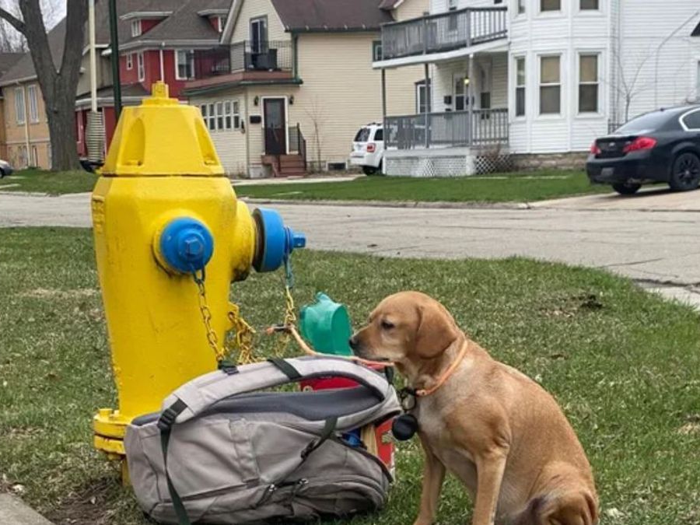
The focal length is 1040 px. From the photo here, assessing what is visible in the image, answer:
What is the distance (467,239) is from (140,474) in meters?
10.6

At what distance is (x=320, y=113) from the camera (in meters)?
43.9

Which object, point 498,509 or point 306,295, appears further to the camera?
point 306,295

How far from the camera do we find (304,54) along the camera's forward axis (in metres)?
43.2

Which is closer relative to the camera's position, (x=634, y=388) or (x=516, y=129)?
(x=634, y=388)

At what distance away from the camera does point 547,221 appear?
16220mm

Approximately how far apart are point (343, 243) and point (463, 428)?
35.7ft

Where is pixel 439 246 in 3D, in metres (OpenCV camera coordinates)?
(1.12, -0.19, 13.04)

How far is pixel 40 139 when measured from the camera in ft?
208

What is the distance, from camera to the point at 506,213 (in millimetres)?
18445

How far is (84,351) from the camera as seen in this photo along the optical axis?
6.56m

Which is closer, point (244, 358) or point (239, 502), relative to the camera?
point (239, 502)

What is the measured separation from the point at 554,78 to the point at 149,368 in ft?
90.1

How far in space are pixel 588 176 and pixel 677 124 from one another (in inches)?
77.6

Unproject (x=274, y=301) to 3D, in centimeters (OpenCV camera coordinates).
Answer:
(-60, 31, 830)

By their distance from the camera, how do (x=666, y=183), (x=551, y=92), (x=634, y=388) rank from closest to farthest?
(x=634, y=388) → (x=666, y=183) → (x=551, y=92)

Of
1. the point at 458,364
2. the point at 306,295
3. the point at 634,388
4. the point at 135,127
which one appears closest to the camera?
the point at 458,364

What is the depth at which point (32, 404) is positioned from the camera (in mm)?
5340

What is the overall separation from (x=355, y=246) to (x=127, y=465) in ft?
32.3

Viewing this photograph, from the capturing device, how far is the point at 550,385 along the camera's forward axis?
5.35 m

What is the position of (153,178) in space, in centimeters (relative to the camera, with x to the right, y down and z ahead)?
(-73, -31, 385)

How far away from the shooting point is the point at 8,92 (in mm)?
68690

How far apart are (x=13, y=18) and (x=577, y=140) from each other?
22389mm
